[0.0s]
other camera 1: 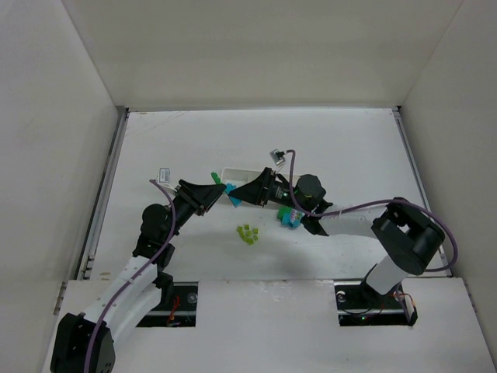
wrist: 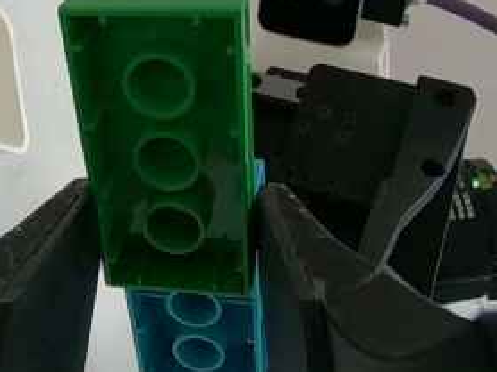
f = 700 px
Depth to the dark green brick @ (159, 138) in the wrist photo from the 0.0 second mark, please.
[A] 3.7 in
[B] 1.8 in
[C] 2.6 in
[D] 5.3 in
D
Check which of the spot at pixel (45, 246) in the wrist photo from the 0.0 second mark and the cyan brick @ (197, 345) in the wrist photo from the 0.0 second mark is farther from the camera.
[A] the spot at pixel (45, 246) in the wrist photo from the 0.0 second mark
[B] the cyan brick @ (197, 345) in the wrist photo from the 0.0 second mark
B
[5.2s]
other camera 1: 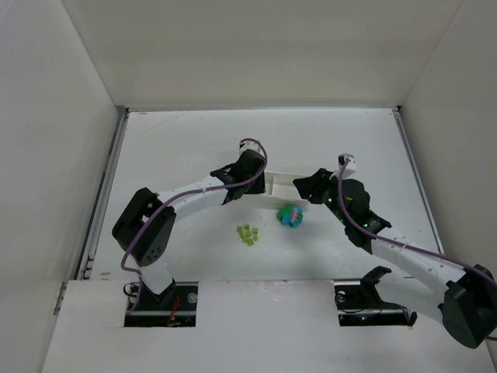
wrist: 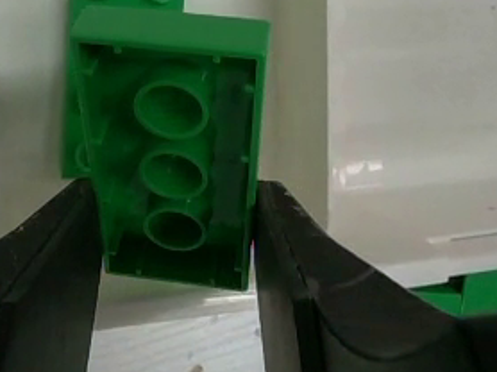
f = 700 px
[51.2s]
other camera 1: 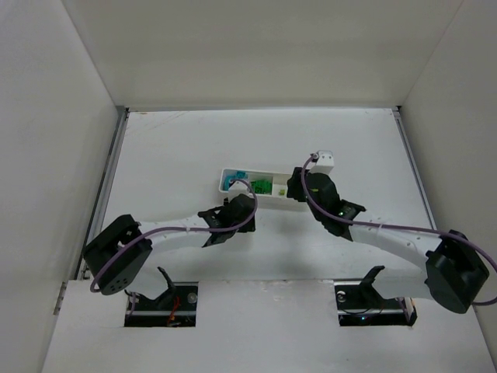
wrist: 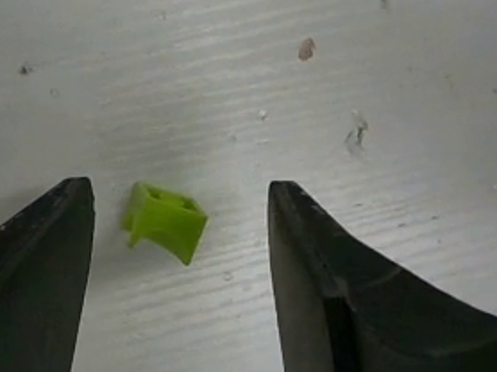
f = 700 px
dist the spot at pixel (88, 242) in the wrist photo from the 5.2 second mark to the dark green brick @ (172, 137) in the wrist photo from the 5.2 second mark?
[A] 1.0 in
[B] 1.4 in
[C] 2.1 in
A
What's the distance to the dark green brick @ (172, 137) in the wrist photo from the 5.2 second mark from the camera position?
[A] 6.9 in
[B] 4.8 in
B
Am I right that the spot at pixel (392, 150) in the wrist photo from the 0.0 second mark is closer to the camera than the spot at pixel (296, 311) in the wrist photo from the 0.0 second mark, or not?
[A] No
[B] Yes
A
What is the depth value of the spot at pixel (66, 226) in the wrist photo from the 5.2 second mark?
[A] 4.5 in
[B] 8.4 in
A
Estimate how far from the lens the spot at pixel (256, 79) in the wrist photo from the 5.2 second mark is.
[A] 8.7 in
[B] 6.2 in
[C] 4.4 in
C
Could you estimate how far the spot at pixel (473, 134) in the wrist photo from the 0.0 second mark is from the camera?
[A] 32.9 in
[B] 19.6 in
A
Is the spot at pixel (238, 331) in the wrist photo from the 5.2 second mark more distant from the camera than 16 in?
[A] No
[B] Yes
A
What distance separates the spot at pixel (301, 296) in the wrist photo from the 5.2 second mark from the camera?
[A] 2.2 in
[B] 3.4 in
B
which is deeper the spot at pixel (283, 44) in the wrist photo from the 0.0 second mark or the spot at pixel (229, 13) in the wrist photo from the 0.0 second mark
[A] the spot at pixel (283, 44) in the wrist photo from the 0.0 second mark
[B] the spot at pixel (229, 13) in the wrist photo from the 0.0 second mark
A
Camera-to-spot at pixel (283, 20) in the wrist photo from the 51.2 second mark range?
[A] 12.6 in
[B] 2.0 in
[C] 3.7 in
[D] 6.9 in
D
